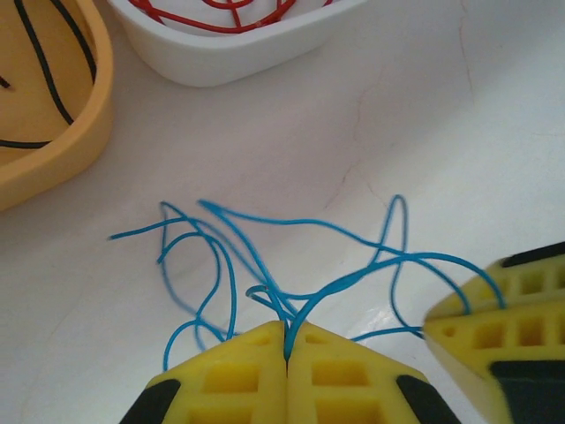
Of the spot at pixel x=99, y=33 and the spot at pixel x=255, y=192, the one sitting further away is the spot at pixel x=255, y=192.
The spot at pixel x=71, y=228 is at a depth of 7.3 in.
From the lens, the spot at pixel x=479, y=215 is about 10.3 in away.
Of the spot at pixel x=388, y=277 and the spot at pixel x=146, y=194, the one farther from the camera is the spot at pixel x=388, y=277.
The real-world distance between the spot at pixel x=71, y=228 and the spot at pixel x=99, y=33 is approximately 4.0 in.
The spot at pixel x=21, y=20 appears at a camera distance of 7.5 in.
